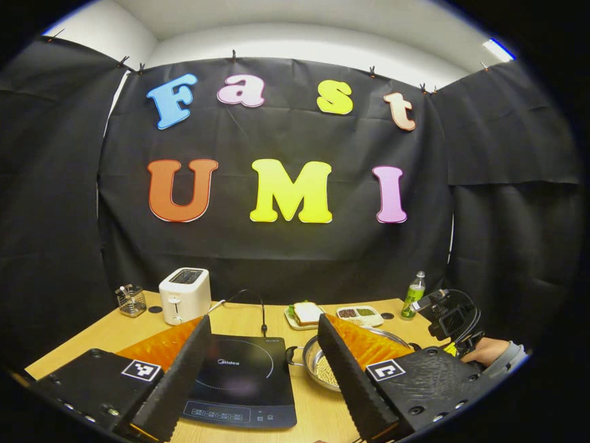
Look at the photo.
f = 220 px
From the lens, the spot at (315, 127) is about 36in away.
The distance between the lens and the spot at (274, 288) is 34in.
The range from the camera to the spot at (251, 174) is 33in.
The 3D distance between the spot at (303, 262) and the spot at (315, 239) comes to 5in.
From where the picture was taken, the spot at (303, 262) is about 35in away.
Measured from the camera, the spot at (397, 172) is 37in away.
